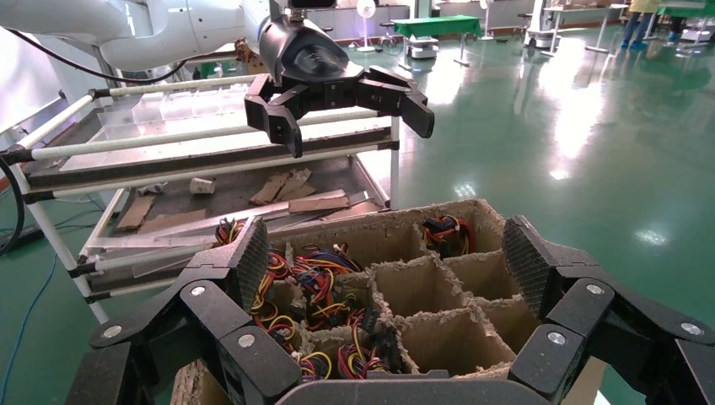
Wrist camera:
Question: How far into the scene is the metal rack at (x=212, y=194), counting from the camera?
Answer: about 1638 mm

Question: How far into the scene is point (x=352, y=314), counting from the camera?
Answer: about 439 mm

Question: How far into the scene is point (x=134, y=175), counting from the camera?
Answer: about 1036 mm

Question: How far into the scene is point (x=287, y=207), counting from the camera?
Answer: about 1507 mm

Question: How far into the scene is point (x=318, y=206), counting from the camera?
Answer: about 1507 mm

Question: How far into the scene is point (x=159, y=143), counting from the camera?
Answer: about 994 mm

